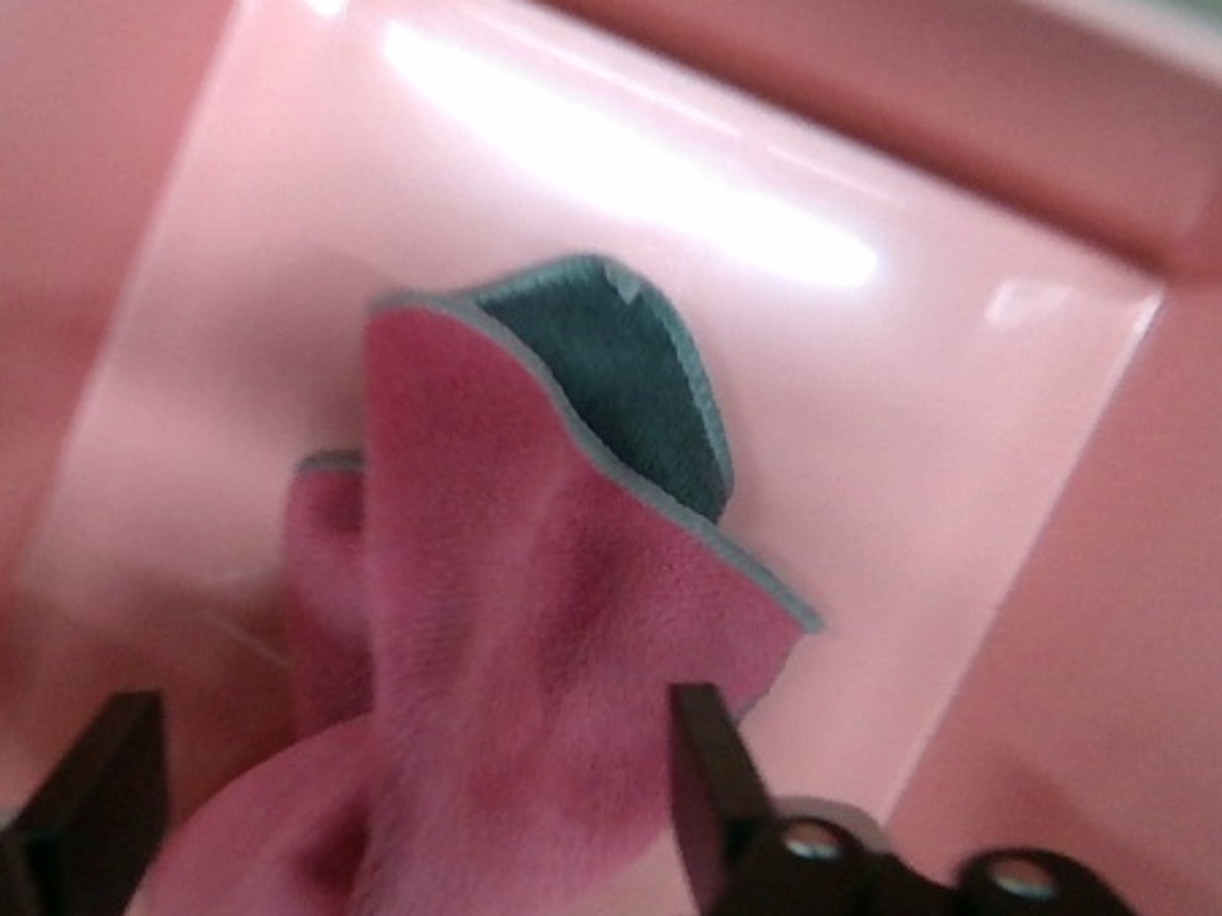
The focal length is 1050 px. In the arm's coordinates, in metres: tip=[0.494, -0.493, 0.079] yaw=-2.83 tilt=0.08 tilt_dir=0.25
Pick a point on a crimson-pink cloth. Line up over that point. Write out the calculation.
Crimson-pink cloth: at (502, 600)
Spot straight below the gripper: (449, 613)
Gap right in the picture ≈ 0.010 m
Gap up in the picture ≈ -0.001 m
Picture right, in the arm's axes = (cos(yaw), sin(yaw)) = (cos(-2.83), sin(-2.83)) = (-0.952, -0.307)
Picture up, in the arm's axes = (-sin(yaw), cos(yaw)) = (0.307, -0.952)
Move = gap right × picture right + gap up × picture up = 0.010 × (-0.952, -0.307) + (-0.001) × (0.307, -0.952) = (-0.010, -0.002) m
New position = tip + move = (0.494, -0.493) + (-0.010, -0.002) = (0.484, -0.495) m
Distance to move = √((-0.010)² + (-0.002)²) = 0.010 m
Lined up before the move (within 0.02 m)? 0.010 < 0.02, so yes
